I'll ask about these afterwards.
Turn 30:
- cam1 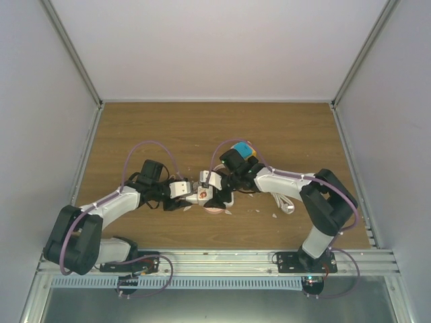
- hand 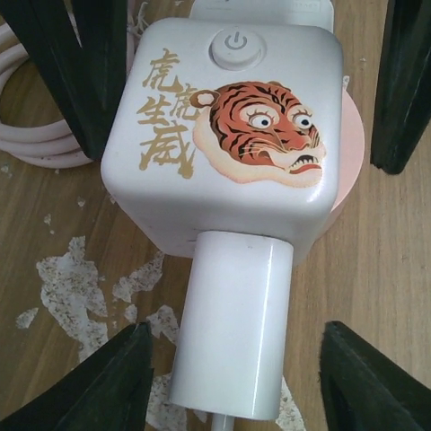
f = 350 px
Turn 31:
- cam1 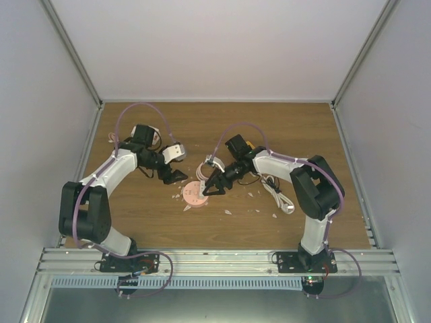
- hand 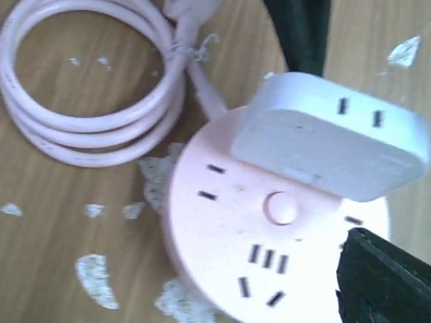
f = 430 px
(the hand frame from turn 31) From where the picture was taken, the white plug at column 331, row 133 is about 14.6 cm away.
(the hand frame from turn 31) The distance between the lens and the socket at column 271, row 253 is 18.1 cm.
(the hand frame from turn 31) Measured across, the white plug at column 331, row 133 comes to 6.4 cm.
